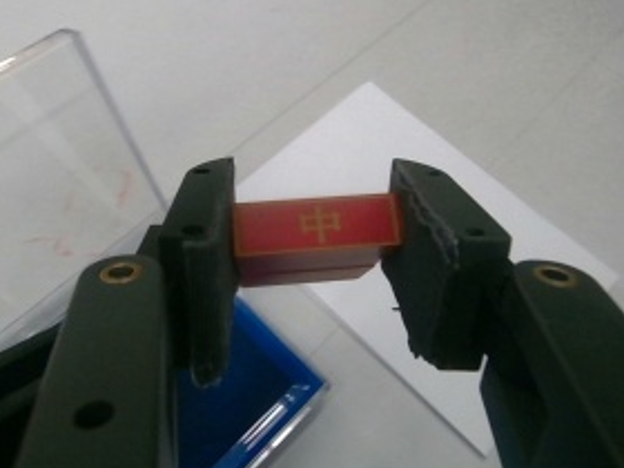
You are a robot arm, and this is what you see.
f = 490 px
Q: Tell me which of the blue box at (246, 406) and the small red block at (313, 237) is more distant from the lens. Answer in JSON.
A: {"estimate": "blue box"}
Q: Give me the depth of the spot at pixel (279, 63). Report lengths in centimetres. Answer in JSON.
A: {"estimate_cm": 25.7}
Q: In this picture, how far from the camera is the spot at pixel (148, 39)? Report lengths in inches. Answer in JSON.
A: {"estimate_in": 9.9}
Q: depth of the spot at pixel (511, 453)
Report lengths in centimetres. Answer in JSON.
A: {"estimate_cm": 7.5}
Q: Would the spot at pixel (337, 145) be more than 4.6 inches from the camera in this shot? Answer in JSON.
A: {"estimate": true}
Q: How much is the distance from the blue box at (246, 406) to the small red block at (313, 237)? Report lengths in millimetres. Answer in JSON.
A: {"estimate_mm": 93}
